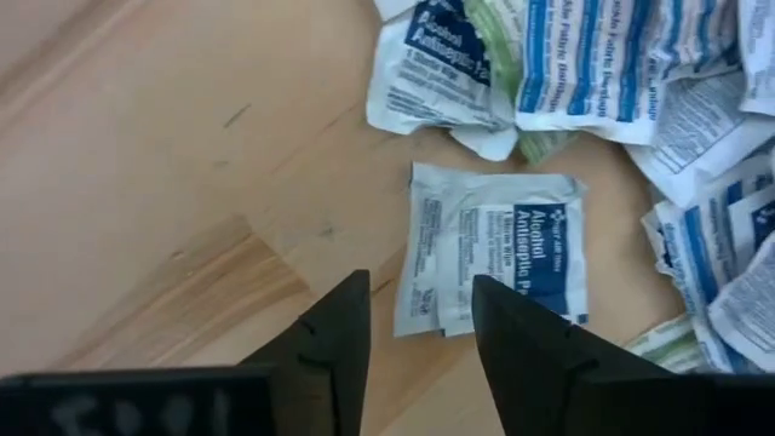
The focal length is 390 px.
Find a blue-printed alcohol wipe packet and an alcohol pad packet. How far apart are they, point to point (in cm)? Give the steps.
Blue-printed alcohol wipe packet: pixel (431, 89), depth ≈ 10.9 cm
Alcohol pad packet: pixel (709, 135), depth ≈ 12.4 cm
Difference across the image ≈ 9.1 cm
Depth difference = 12.4 − 10.9 = 1.5 cm
Straight-line distance = √(difference across the image² + depth difference²) = √(9.1² + 1.5²) = 9.2 cm
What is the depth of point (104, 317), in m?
0.109
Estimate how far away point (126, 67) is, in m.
0.099
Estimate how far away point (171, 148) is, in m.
0.104
